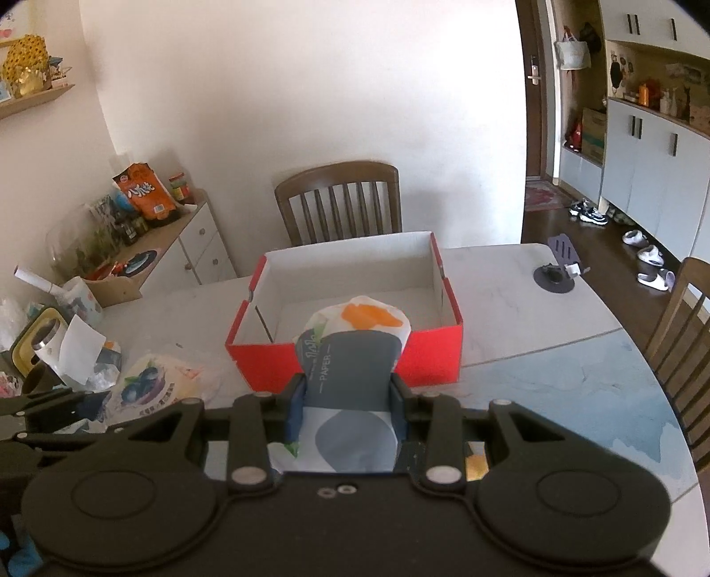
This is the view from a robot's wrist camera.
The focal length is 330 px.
d(the point at (530, 252), the white table at pixel (510, 302))	17 cm
camera-to-wooden chair at pixel (340, 202) distance	120 cm
depth of the sideboard at pixel (177, 248)	92 cm
proximity winner the white table at pixel (510, 302) vs the paper tissue pack at pixel (350, 354)	The paper tissue pack
camera-to-blueberry packet at pixel (150, 386) distance	48 cm
the red box at pixel (435, 351) depth estimate	35 cm
measured depth of the point at (609, 240)	179 cm
